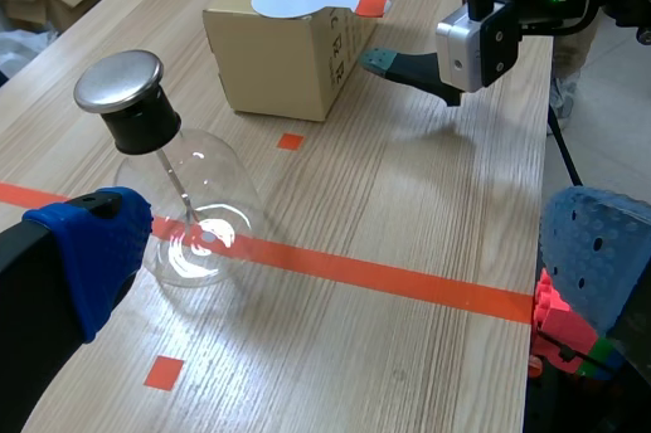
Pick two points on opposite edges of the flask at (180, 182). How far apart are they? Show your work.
True size: about 16.1 cm
Opposite edges: (125, 52), (222, 279)
Apparent size = sqrt((222 - 125)^2 + (279 - 52)^2) = 247 px
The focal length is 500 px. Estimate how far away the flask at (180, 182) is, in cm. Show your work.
Depth = focal length * true size / apparent size = 500 * 16.1 / 247 = 32.6 cm
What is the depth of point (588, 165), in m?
1.323
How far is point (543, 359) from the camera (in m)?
0.312
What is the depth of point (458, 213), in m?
0.358
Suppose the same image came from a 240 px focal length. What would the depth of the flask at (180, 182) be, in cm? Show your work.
Depth = focal length * true size / apparent size = 240 * 16.1 / 247 = 15.6 cm
